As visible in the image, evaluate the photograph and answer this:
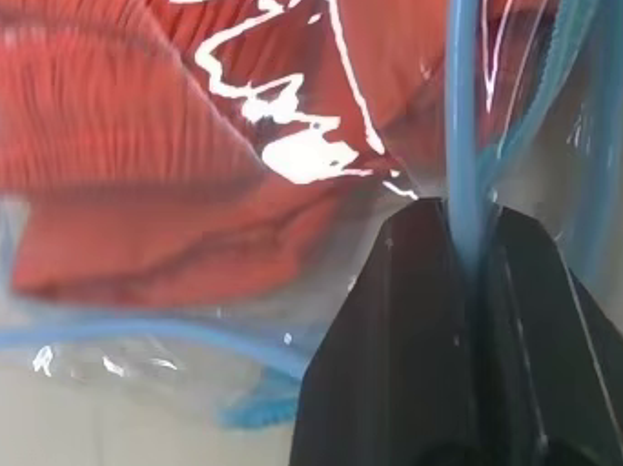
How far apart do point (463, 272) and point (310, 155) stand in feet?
0.147

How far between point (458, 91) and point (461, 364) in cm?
3.2

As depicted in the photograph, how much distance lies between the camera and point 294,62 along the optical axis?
4.50 inches

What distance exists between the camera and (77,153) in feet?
0.460

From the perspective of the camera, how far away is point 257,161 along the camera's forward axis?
12.3 cm

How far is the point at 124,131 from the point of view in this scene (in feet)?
0.444

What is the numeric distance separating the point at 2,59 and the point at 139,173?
38 mm

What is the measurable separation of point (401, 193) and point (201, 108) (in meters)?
0.039

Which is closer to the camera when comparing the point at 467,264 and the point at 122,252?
the point at 467,264

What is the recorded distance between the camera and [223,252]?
135mm

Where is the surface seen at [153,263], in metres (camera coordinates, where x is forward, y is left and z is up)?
(0.143, 0.030, -0.005)

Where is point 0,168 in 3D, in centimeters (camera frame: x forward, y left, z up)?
(15.1, 6.2, 1.3)

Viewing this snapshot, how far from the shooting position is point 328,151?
4.47 inches

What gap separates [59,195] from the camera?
0.482 feet

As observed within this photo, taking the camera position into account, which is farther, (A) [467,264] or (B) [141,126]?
(B) [141,126]

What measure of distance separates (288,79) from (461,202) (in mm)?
46

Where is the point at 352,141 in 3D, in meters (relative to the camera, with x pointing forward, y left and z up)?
(0.110, -0.006, 0.014)

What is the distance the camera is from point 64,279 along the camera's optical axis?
0.153 meters

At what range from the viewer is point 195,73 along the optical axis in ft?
0.410
